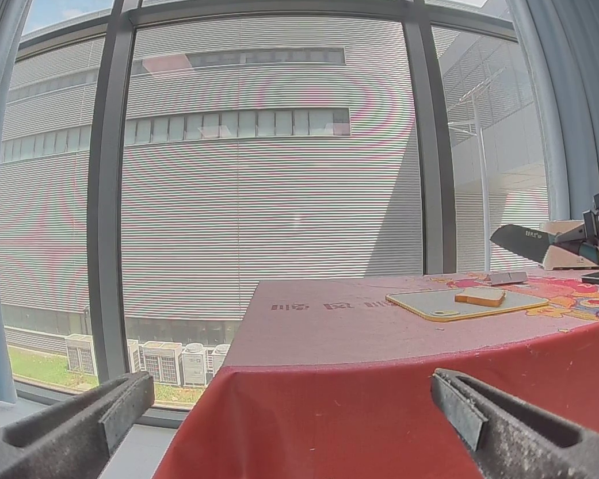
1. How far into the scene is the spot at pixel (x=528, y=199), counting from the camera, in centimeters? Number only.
133
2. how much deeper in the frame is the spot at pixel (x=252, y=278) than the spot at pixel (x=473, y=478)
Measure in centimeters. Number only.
105
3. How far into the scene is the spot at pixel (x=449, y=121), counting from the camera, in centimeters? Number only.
130
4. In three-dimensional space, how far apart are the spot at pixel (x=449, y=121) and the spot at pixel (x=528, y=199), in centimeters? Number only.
58
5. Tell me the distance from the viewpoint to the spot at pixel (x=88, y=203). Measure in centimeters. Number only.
108
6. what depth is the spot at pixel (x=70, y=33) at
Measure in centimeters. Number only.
112
